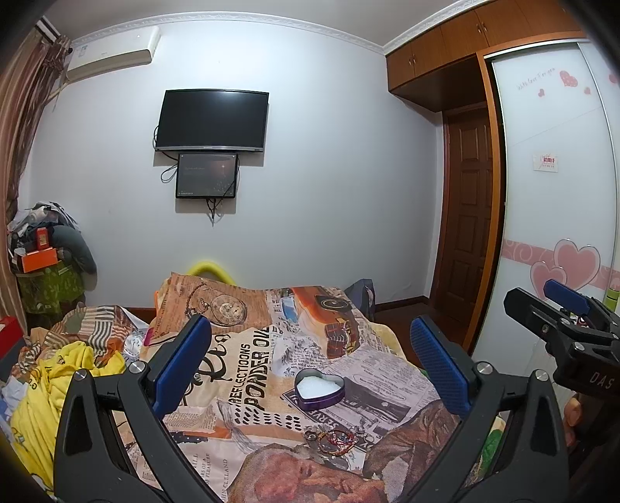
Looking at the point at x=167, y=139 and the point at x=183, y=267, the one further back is the point at x=183, y=267.
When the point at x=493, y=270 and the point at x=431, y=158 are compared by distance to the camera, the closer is the point at x=493, y=270.
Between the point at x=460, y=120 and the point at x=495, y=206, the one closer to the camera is the point at x=495, y=206.
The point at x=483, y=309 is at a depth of 1065 millimetres.
